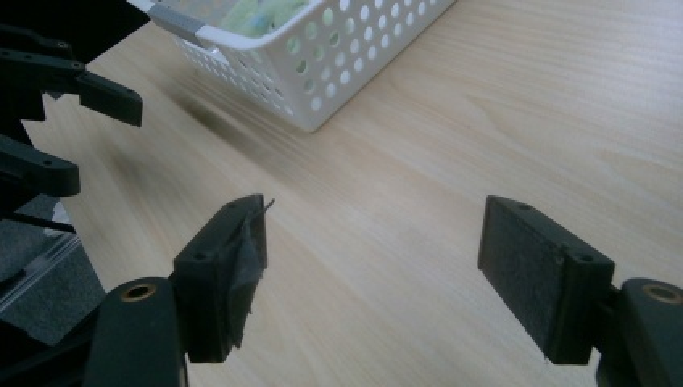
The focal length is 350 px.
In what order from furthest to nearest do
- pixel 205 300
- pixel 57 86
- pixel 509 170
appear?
pixel 57 86 → pixel 509 170 → pixel 205 300

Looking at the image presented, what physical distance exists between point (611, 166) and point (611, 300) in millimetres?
154

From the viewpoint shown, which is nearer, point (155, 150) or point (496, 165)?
point (496, 165)

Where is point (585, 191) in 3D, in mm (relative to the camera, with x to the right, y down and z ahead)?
(128, -1, 182)

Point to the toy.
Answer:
[256, 15]

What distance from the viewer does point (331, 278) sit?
0.193 meters

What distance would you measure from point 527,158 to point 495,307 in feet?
0.295

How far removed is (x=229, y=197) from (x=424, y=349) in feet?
0.530

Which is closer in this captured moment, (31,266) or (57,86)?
(57,86)

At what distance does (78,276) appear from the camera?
3.558 ft

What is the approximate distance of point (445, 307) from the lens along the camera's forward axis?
0.555ft

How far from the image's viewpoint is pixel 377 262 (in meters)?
0.192

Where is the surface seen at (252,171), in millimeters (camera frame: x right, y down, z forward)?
(-65, -16, 256)

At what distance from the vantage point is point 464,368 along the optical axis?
15.3 centimetres

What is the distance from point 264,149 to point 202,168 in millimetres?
53

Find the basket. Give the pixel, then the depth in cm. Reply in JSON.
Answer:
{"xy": [322, 63], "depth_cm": 22.8}

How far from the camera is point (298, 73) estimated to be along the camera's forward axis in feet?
0.714

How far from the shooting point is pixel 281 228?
221 mm

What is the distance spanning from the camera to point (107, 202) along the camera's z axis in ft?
0.922
